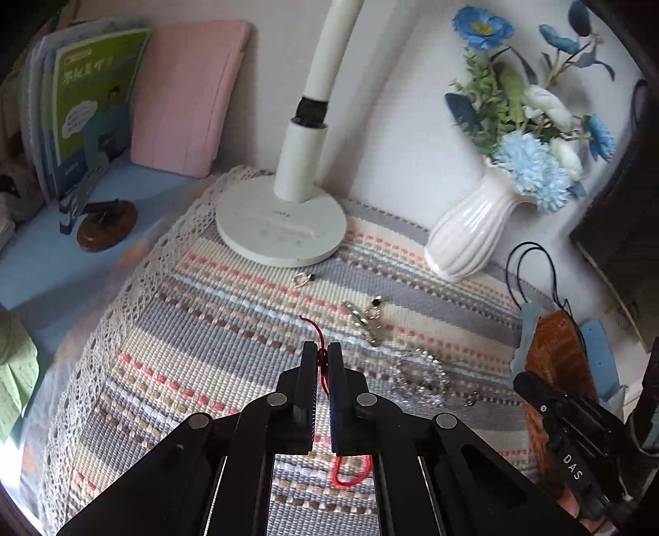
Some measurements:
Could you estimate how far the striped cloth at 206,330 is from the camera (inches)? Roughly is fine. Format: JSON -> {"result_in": 8}
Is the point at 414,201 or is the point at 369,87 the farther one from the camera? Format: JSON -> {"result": "point at 414,201"}
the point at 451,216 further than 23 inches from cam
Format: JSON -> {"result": false}
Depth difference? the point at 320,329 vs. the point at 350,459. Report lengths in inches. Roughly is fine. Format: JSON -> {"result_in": 3}
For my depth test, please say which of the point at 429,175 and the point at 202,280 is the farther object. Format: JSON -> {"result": "point at 429,175"}
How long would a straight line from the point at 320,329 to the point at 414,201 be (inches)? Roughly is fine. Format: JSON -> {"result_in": 10}
